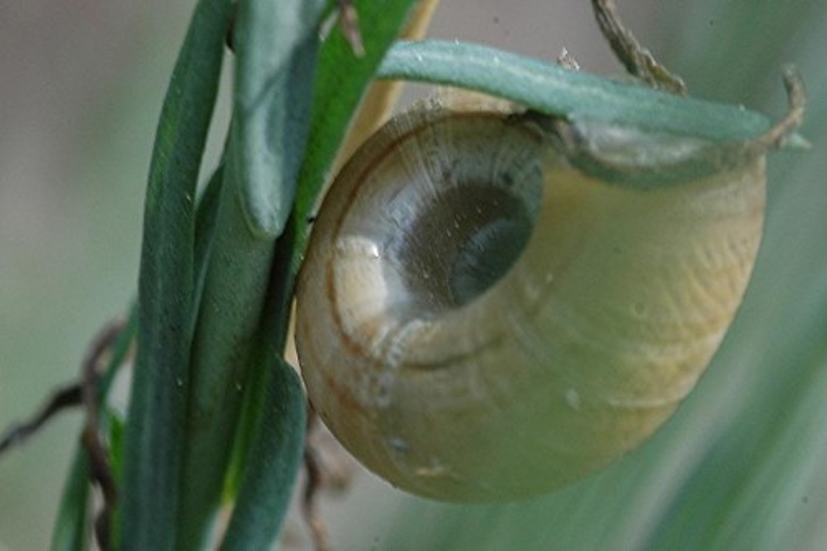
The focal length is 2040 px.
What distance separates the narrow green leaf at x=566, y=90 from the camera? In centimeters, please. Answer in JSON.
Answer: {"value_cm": 6}
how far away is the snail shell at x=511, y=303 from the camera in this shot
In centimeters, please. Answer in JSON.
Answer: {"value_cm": 6}
